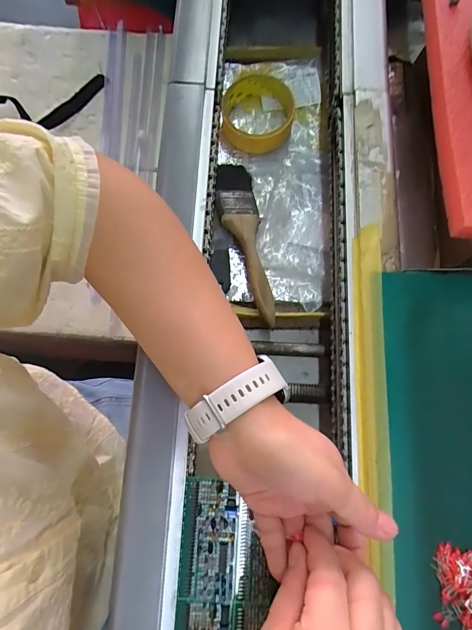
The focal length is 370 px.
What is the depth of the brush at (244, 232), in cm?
40.7
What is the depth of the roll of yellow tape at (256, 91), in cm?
45.8
